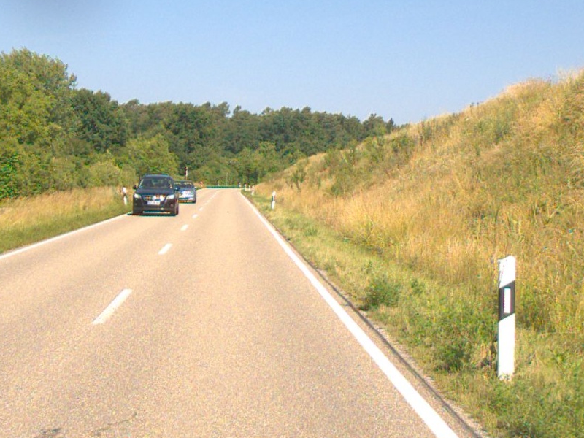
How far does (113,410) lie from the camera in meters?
7.75

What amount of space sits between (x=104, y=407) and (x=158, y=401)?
0.41 meters

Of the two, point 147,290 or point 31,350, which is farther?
point 147,290

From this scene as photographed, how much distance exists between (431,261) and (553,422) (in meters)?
13.9

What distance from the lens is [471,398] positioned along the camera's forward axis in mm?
8425

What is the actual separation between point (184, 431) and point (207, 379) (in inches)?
68.5

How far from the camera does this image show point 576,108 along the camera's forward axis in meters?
27.7

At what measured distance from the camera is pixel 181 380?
8948 mm

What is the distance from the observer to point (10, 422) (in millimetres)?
7372

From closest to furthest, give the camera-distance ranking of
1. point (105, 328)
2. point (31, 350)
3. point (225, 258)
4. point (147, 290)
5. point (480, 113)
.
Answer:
point (31, 350) → point (105, 328) → point (147, 290) → point (225, 258) → point (480, 113)

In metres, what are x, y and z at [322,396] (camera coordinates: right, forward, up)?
(0.21, 8.43, -1.20)

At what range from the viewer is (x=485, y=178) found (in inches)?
1156

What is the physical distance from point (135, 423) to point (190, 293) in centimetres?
824

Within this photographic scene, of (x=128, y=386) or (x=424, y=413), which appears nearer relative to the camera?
(x=424, y=413)

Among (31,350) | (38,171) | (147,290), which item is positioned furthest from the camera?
(38,171)

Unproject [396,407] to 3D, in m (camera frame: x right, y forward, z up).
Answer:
(0.70, 8.01, -1.21)

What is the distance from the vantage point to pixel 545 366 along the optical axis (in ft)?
29.5

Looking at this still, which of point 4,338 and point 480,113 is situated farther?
point 480,113

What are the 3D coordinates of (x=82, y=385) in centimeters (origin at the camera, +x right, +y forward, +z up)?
(-154, 862, -116)

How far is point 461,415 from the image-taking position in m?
7.77

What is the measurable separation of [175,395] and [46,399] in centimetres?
90

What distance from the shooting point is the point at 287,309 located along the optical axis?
13903 millimetres

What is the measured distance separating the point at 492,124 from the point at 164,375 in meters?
31.0
